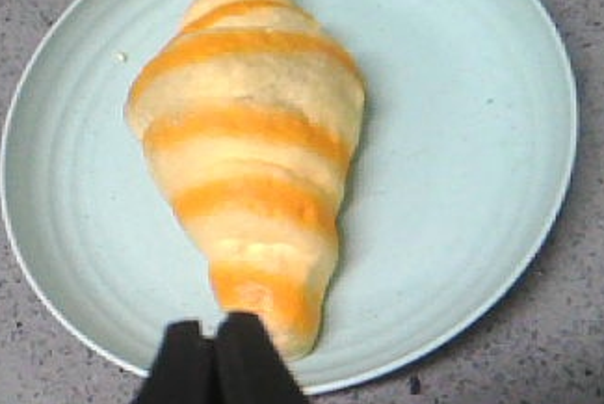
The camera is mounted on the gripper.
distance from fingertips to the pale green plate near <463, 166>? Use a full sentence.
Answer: The pale green plate near <463, 166> lies roughly 21.6 centimeters from the fingertips.
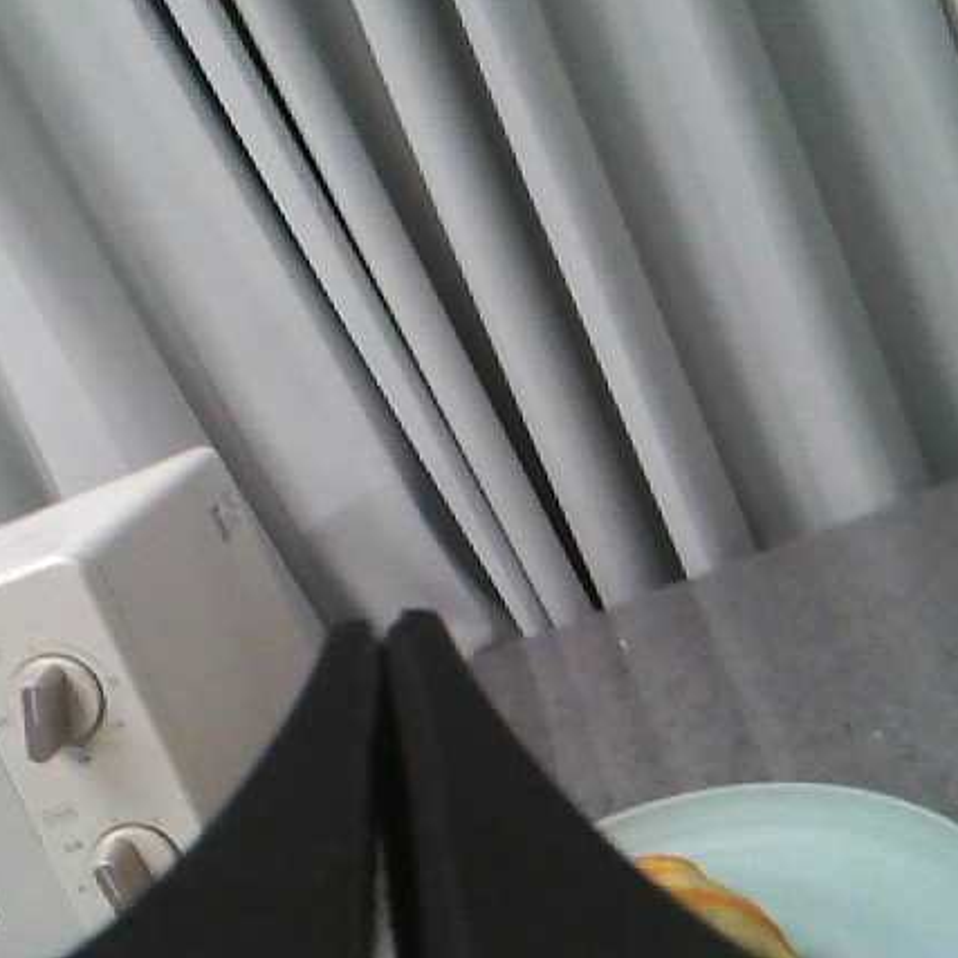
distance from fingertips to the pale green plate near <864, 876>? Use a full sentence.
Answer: The pale green plate near <864, 876> lies roughly 31.9 centimeters from the fingertips.
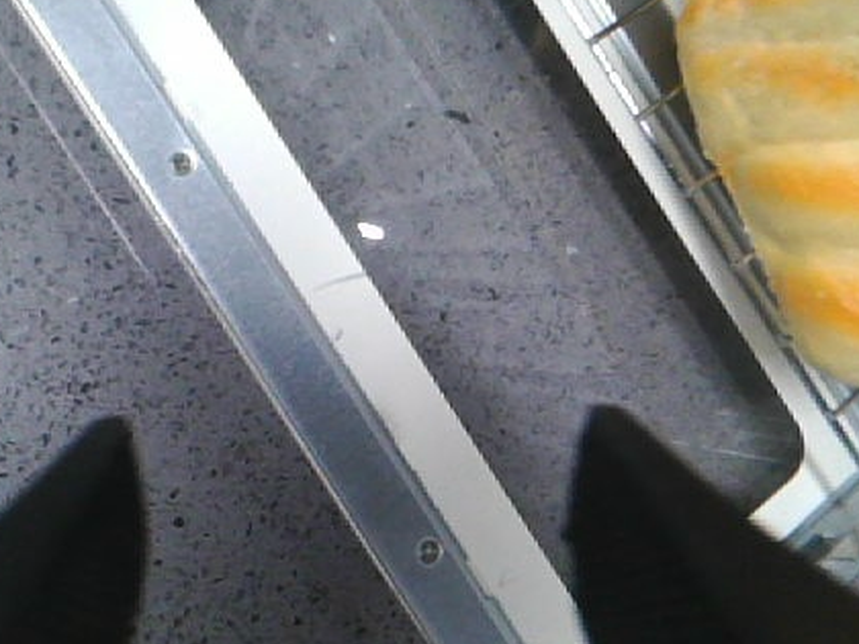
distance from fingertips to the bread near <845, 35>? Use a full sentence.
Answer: The bread near <845, 35> lies roughly 16.5 centimeters from the fingertips.
